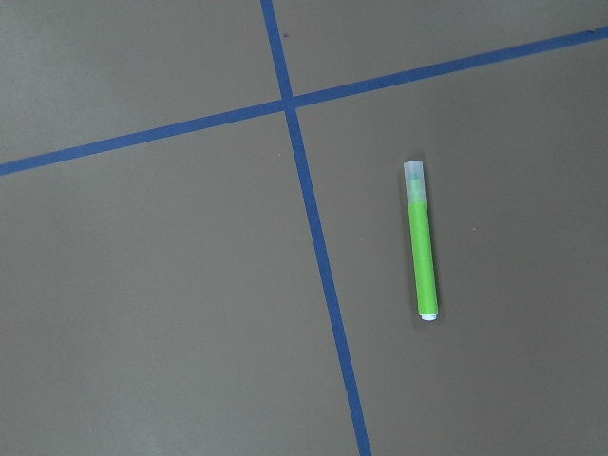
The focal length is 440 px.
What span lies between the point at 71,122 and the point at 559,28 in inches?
17.20

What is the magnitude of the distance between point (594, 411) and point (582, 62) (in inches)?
11.93

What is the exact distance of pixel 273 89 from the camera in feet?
1.276

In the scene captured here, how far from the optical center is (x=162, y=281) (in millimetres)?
394

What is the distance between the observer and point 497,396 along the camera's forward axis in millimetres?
383

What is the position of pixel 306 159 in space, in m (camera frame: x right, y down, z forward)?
(0.002, -0.062, 0.388)

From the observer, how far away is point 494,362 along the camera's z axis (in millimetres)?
383

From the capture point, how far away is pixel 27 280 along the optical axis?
0.398m

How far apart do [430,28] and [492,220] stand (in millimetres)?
176

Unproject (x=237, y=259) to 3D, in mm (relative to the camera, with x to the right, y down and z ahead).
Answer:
(-59, 27, 391)

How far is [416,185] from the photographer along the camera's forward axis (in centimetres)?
37.5

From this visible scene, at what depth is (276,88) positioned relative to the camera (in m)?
0.389

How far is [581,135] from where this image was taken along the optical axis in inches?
14.93

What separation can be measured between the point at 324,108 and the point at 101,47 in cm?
20.8

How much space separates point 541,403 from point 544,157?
0.213m

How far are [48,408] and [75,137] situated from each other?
0.809 ft

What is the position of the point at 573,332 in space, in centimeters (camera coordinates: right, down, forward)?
(23.3, 8.9, 38.0)

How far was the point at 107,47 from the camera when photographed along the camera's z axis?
15.53 inches
